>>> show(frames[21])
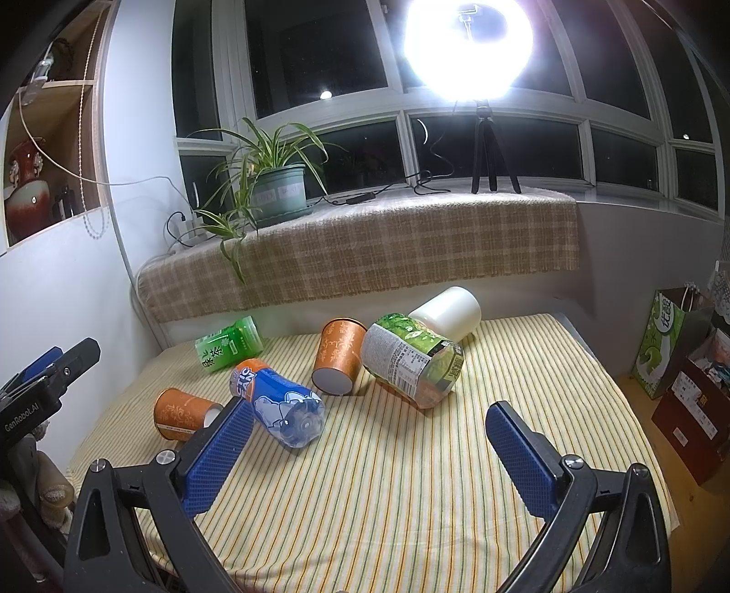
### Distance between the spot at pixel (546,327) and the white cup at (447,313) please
~18.1 centimeters.

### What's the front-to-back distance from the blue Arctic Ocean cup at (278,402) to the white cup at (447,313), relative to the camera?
~10.1 centimeters.

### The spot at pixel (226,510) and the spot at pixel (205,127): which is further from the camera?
The spot at pixel (205,127).

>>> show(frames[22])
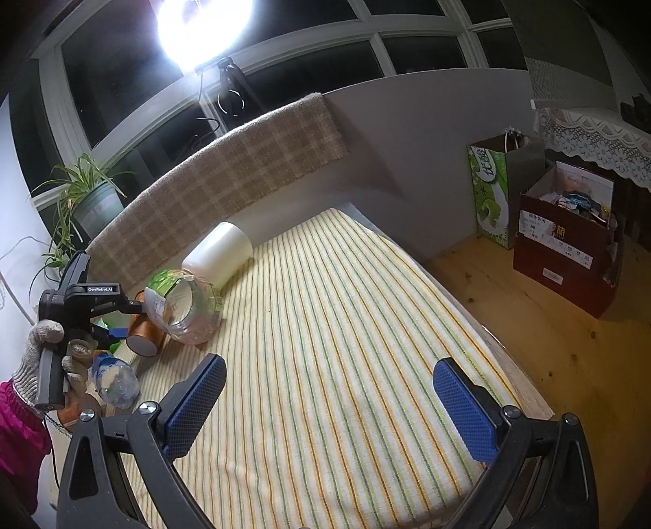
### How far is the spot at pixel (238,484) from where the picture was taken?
~12.7 centimeters.

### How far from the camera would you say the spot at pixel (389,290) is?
~21.9 centimeters.

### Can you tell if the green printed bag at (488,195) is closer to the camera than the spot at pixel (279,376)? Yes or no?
No.

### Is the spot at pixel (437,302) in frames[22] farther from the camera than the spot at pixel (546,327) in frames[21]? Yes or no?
No.

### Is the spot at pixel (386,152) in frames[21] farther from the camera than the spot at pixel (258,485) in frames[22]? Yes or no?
Yes.

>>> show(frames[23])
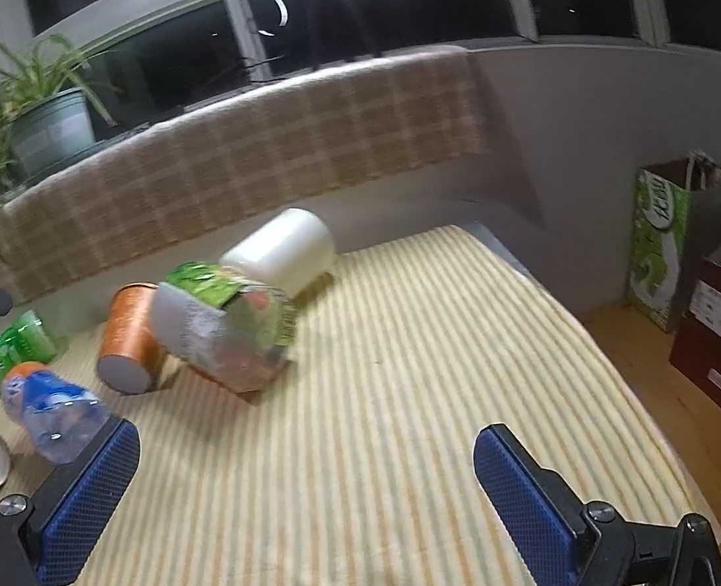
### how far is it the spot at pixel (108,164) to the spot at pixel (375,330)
~33.5 centimeters.

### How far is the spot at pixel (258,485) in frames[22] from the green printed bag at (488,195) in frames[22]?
~64.6 centimeters.

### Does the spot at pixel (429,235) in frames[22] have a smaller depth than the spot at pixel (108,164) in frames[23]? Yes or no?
No.

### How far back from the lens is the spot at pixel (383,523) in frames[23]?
~18.6 centimeters.

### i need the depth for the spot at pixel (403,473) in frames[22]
~10.6 centimeters.

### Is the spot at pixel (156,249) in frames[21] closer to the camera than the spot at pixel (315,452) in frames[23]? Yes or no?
No.

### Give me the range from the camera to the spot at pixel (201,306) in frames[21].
~51.6 centimeters.

